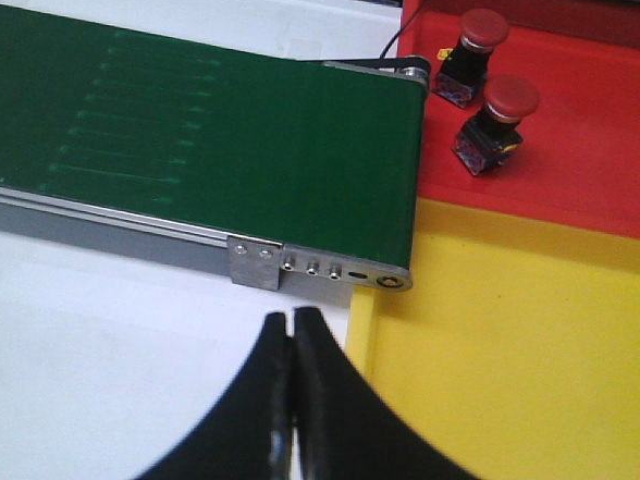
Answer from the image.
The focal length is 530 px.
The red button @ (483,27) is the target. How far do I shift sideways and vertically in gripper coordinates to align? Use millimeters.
right 144 millimeters, then up 54 millimeters

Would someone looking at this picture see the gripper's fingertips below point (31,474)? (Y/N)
N

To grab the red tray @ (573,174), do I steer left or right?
right

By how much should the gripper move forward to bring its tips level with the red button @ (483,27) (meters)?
0.34 meters

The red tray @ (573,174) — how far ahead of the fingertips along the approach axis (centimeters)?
33 centimeters

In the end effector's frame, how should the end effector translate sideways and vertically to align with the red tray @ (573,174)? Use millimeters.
right 227 millimeters, then down 59 millimeters

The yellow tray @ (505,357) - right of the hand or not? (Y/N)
Y

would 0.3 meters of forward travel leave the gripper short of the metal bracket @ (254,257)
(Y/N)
N

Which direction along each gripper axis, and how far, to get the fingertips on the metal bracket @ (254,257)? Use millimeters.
left 26 millimeters, then down 76 millimeters, then forward 204 millimeters

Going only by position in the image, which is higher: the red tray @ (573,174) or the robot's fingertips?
the red tray @ (573,174)

